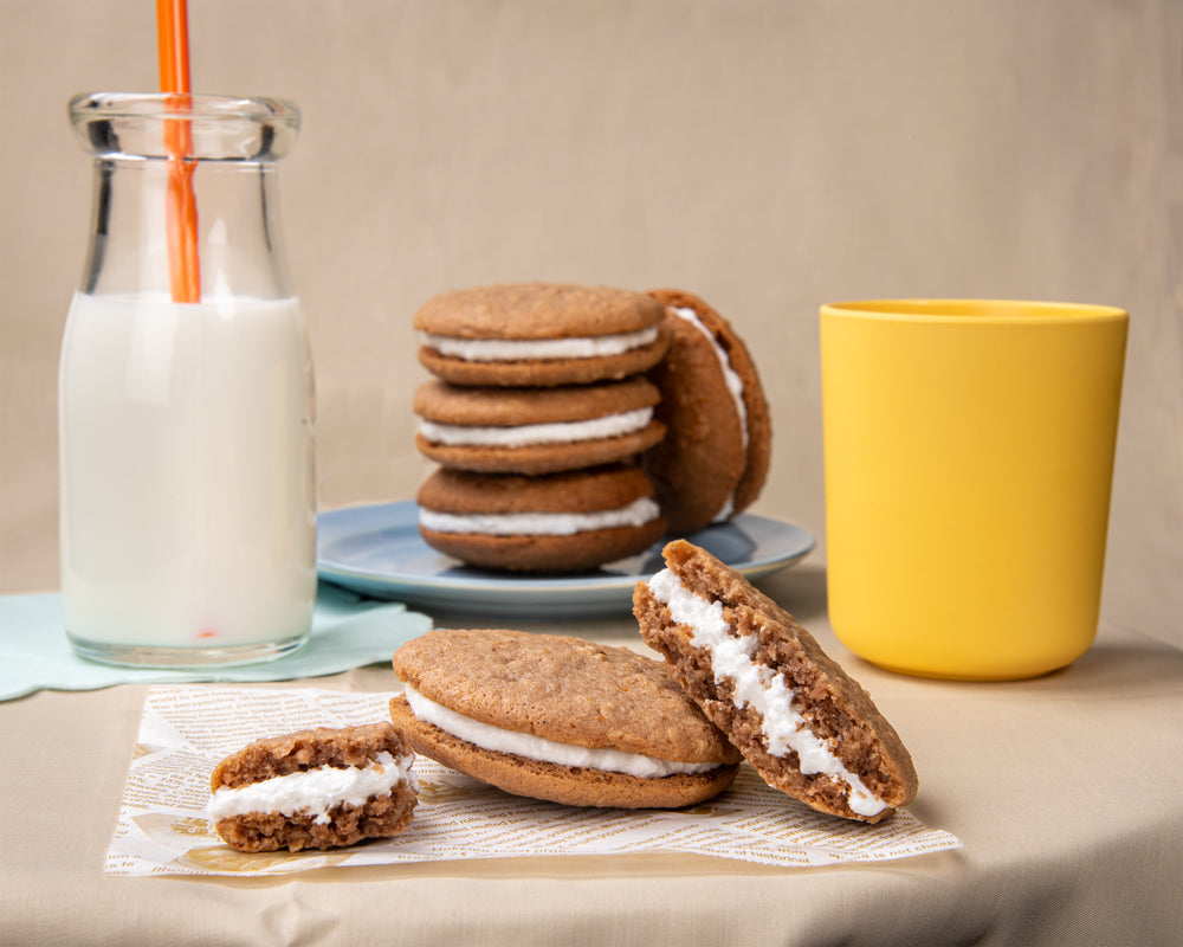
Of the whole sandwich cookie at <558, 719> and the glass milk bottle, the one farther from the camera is the glass milk bottle.
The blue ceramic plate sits 0.609 m from the camera.
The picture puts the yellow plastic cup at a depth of 0.555 m.
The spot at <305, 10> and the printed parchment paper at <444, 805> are 0.471 m apart.
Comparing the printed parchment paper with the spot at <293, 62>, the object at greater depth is the spot at <293, 62>.
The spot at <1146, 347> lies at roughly 0.855 m from the camera.
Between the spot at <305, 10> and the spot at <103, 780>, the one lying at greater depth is the spot at <305, 10>.
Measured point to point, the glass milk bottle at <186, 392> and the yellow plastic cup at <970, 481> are 0.199 m apart.
